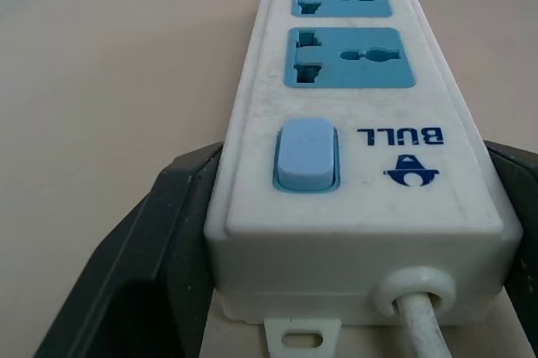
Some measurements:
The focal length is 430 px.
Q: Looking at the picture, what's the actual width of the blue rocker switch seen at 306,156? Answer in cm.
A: Something like 1.2 cm.
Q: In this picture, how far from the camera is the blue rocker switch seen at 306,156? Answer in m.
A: Somewhere near 0.080 m.
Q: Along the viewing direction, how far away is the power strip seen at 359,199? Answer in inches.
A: 3.0 in, roughly.
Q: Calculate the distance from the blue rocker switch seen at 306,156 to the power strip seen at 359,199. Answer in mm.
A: 13 mm or so.
